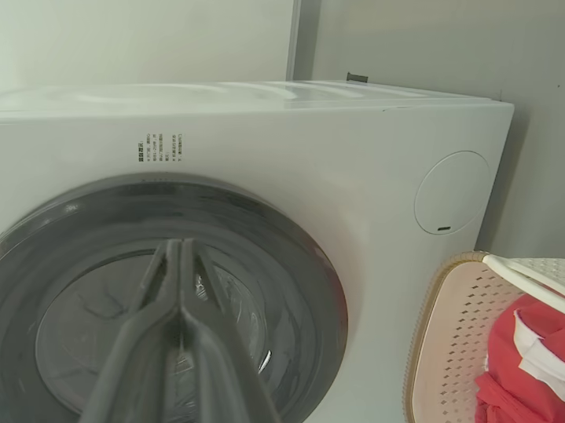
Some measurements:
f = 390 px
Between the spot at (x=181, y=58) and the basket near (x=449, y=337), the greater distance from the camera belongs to the spot at (x=181, y=58).
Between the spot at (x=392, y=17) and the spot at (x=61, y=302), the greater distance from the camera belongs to the spot at (x=392, y=17).
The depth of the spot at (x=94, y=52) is 849 millimetres.
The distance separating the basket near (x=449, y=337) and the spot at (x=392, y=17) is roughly 609 millimetres.
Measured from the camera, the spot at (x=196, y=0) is 891 millimetres away.
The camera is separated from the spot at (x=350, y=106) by 476 millimetres.
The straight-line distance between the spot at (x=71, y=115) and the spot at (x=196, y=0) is 642 millimetres.
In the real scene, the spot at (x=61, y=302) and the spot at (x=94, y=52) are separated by 668 millimetres, point to point.
